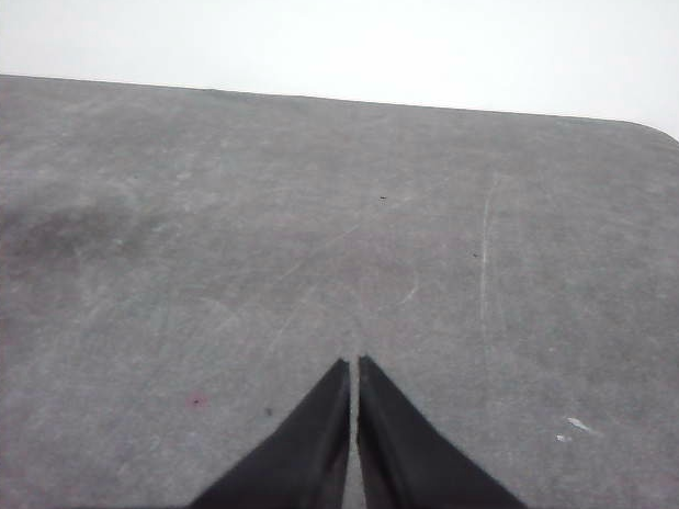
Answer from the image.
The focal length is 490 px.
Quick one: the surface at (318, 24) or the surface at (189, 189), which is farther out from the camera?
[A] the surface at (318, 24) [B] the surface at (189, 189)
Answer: A
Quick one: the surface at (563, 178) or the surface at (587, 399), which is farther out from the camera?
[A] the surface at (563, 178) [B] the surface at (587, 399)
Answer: A
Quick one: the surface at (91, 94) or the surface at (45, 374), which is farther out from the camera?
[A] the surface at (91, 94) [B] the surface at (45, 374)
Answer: A
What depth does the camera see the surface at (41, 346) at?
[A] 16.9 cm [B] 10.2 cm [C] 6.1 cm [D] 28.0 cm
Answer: D
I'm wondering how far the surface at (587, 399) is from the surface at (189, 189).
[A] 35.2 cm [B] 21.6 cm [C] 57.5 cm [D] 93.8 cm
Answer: A
